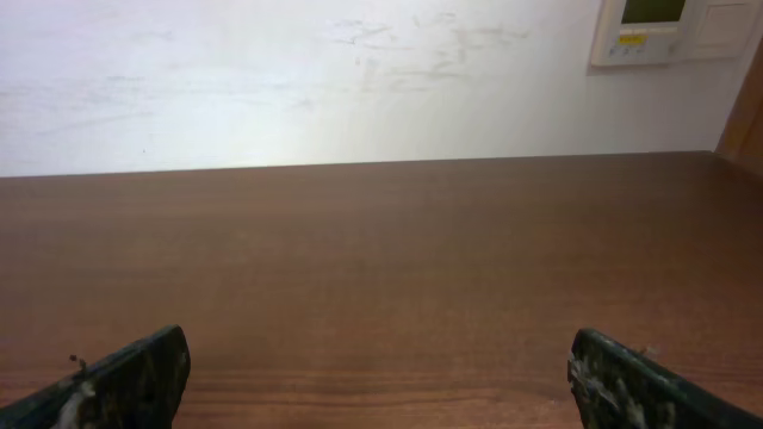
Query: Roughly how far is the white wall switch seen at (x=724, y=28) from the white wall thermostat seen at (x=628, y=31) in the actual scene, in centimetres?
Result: 13.9 centimetres
